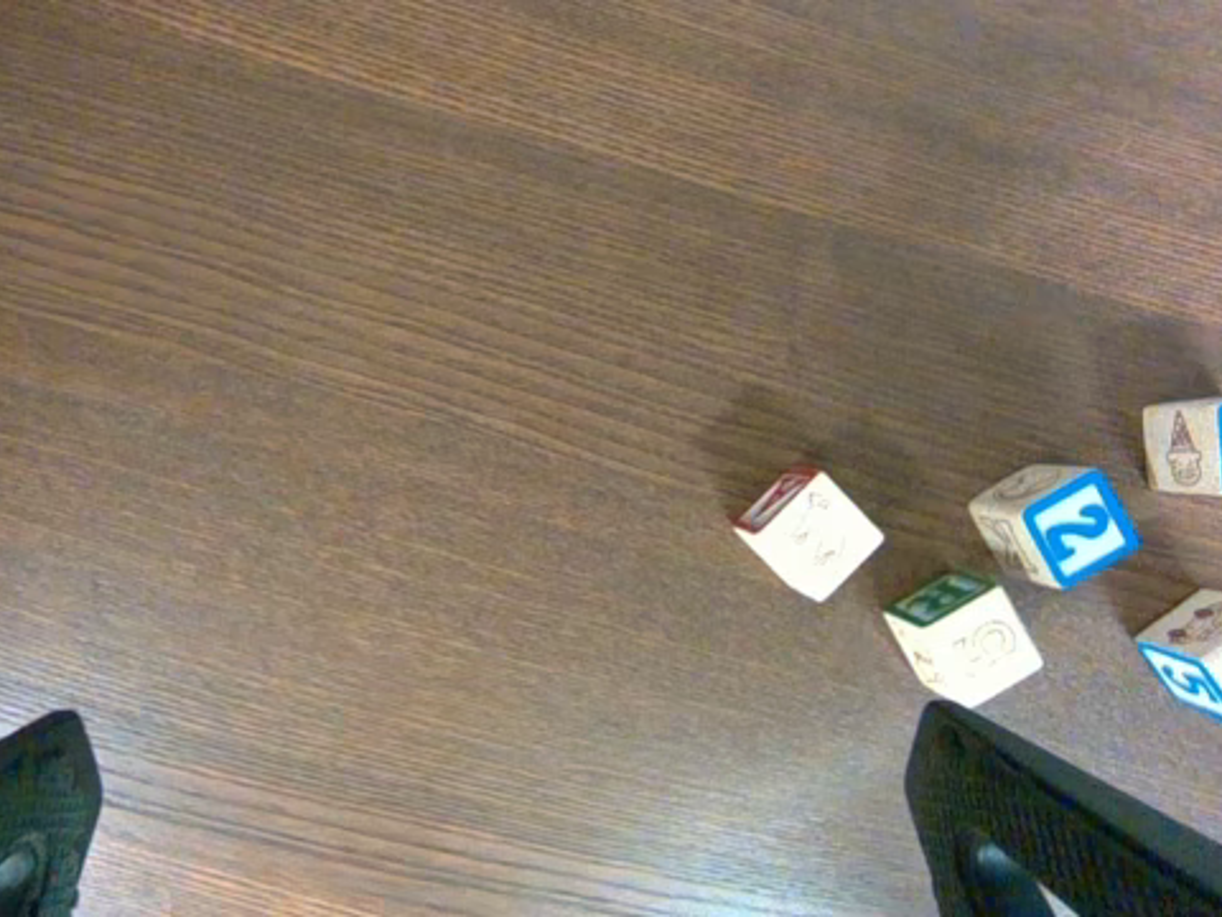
**Question:** In a copy of this image mirrored left-to-right, is the numbered cube at x=1057, y=526 to the left or right of the red-edged cube at x=808, y=533?
**Answer:** left

**Question:** To stop the numbered cube at x=1057, y=526 from being pushed sideways into the red-edged cube at x=808, y=533, which side of the numbered cube at x=1057, y=526 should a stopper go on, left or right, as the camera sees it?
**Answer:** left

